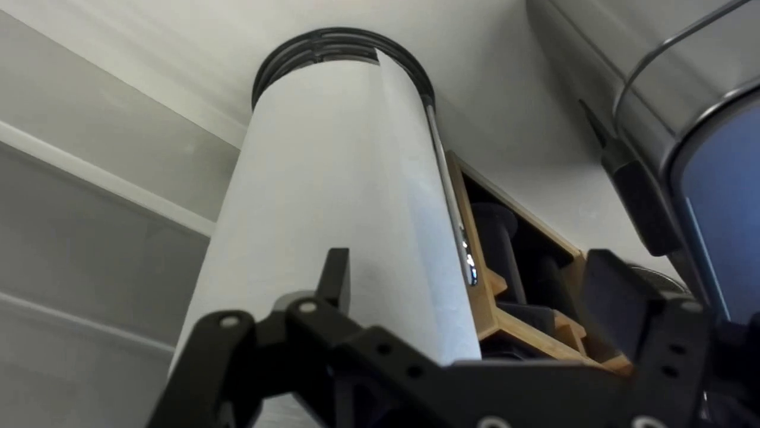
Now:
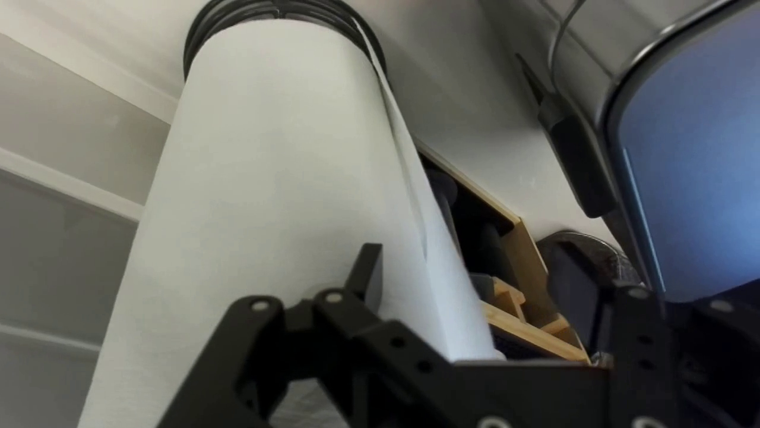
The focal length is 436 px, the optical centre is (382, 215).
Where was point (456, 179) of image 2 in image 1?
[515, 212]
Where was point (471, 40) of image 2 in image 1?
[533, 81]
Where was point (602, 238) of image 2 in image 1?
[667, 274]
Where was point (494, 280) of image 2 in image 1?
[554, 313]
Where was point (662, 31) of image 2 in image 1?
[726, 94]
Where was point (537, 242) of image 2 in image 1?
hidden
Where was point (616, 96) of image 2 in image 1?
[678, 151]
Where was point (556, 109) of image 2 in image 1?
[619, 155]
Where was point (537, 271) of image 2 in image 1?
hidden
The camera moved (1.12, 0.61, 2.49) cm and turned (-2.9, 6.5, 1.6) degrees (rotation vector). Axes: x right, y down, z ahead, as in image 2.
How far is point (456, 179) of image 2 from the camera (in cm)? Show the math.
In image 1: (515, 212)
Lens distortion: small
Without the rotation = (515, 212) rotated by (2.9, -6.5, -1.6) degrees = (462, 187)
Disparity in y = 187 - 179 = 8 px, too small to triangulate
Depth by eye ≈ 47.1 cm
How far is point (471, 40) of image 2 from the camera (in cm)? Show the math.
In image 1: (533, 81)
Lens distortion: small
Without the rotation = (533, 81) rotated by (2.9, -6.5, -1.6) degrees = (478, 58)
Disparity in y = 58 - 40 = 18 px
Pixels from centre = 58 - 215 = -157 px
Depth = (focal length * move down - pixels from centre * move ahead) / disparity = (436 * 0.61 - (-157) * 2.49) / 18 = (265.96 - (-390.93)) / 18 = 656.89 / 18 = 36.5 cm
